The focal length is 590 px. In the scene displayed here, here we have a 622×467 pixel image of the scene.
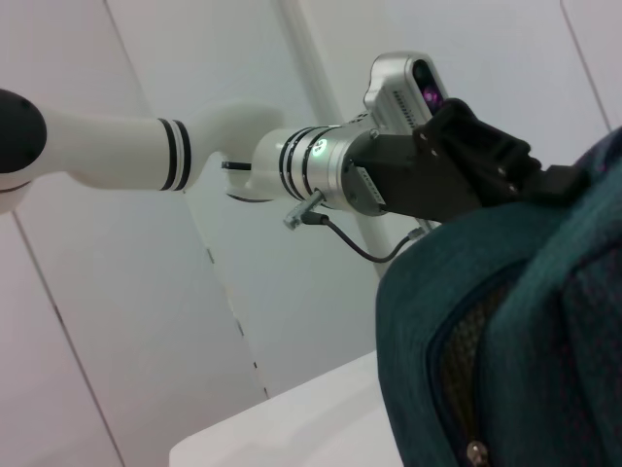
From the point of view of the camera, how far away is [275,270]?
52.04 inches

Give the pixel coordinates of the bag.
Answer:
[504,321]

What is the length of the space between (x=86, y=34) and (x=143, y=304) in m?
0.600

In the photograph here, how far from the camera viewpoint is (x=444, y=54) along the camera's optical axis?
816 mm

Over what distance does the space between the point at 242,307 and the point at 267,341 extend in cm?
9.7

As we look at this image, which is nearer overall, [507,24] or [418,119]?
[418,119]

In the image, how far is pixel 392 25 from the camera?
2.962ft

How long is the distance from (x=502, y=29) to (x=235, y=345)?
91.6cm

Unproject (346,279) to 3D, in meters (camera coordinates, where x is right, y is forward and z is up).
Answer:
(0.064, 1.305, -0.098)

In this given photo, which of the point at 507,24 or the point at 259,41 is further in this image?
the point at 259,41

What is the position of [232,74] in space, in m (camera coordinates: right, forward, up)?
(-0.182, 1.271, 0.346)

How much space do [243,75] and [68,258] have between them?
0.557m

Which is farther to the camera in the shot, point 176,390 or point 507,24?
point 176,390

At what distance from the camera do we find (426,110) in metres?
0.413

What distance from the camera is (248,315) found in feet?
4.408

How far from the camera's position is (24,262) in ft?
4.263

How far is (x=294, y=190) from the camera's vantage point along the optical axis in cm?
43.5

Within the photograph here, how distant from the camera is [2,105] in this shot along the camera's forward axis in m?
0.389
